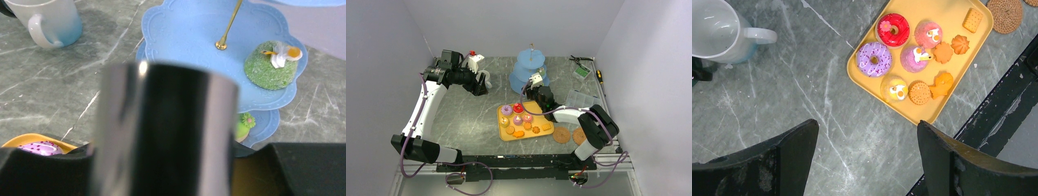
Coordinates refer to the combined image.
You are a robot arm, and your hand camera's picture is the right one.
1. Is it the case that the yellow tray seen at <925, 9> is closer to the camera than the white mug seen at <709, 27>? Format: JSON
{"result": false}
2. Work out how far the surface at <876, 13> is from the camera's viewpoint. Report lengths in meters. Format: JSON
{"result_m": 0.412}
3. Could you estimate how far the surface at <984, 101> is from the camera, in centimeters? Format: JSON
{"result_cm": 46.2}
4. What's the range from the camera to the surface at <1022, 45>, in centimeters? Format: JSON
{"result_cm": 47.4}
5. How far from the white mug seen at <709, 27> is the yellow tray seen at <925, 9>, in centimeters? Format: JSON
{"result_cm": 40.0}
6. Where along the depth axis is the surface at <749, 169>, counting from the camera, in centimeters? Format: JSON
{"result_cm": 7.1}
